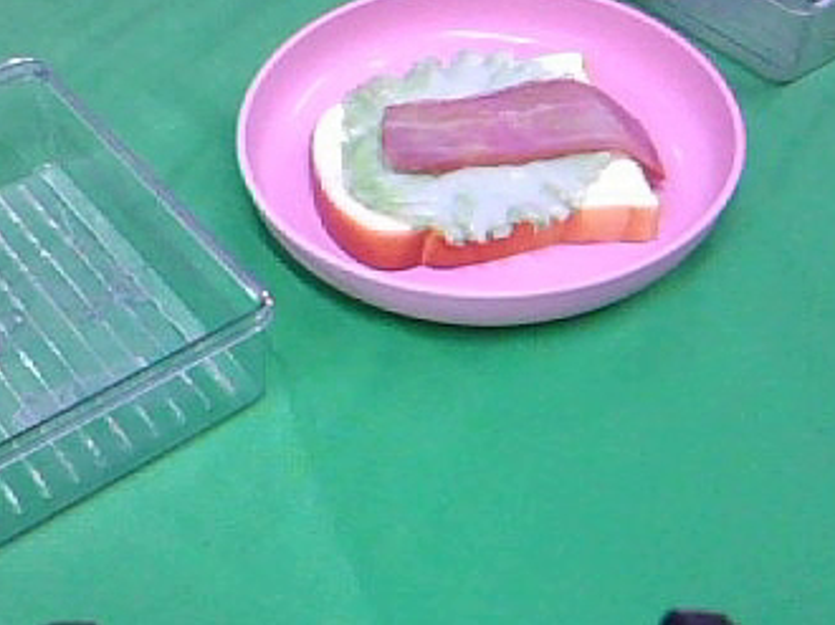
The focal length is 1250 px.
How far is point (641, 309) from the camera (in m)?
0.495
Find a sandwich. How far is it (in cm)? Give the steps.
Location: (474, 155)
Edges: (311, 178), (647, 134)
Size in pixels = √((647 - 311)² + (178 - 134)²) = 339 px
Real size ≈ 14.2 cm
Distance = focal length · real size / size in pixels = 1250 · 14.2 / 339 = 52.4 cm
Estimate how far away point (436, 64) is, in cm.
55.4
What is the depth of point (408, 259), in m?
0.501
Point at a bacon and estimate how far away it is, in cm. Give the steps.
Location: (547, 117)
Edges: (383, 121), (645, 132)
Size in pixels = √((645 - 383)² + (132 - 121)²) = 262 px
Real size ≈ 11.0 cm
Distance = focal length · real size / size in pixels = 1250 · 11.0 / 262 = 52.5 cm
